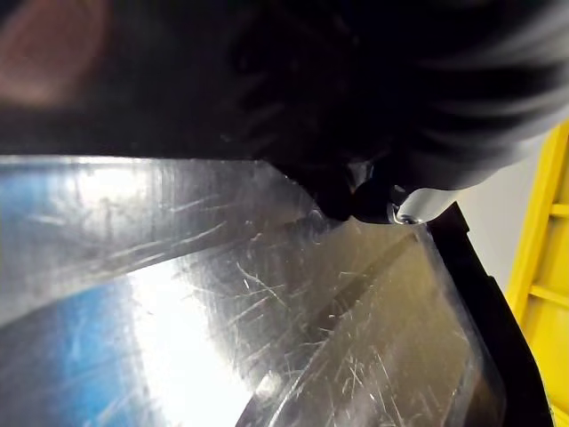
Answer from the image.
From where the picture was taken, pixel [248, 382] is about 68 millimetres away.
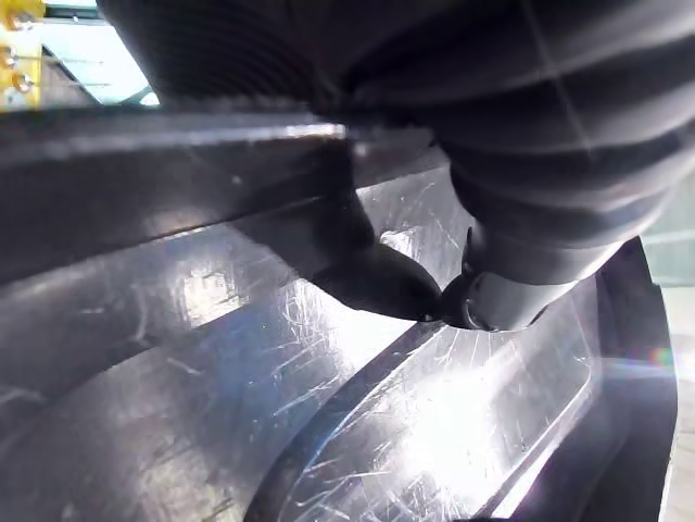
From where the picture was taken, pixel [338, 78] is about 74 millimetres away.
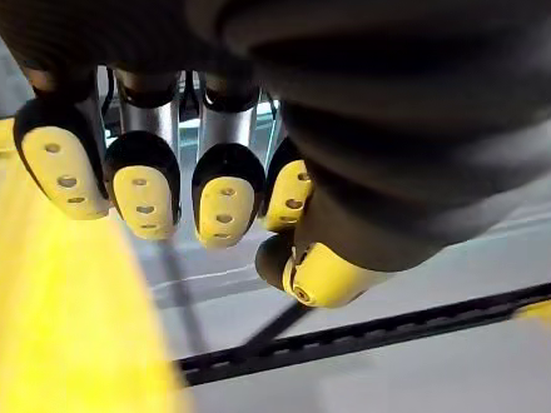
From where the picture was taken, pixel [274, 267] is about 131 millimetres away.
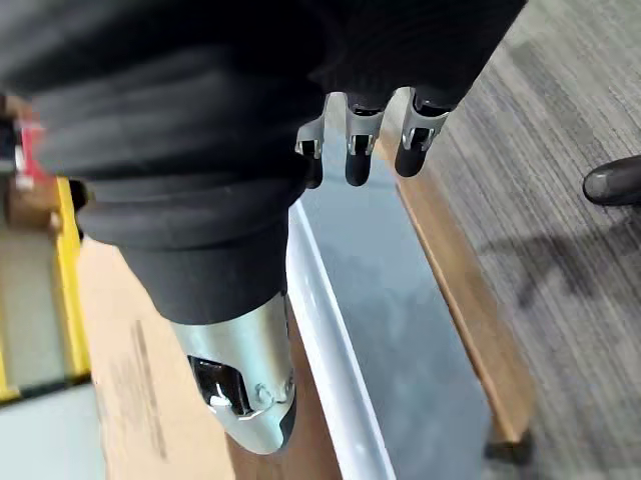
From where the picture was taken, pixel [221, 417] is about 71 millimetres away.
